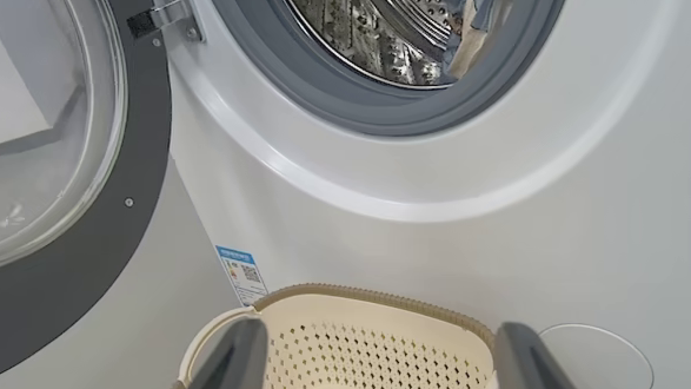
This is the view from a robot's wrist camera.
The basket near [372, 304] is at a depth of 56.6 cm.
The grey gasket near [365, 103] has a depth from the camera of 52.0 cm.
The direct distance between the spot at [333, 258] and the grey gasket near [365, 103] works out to 17.7 cm.
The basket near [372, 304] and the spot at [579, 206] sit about 23.0 cm from each other.
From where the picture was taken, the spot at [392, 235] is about 54.1 cm away.
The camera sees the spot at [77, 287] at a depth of 50.2 cm.
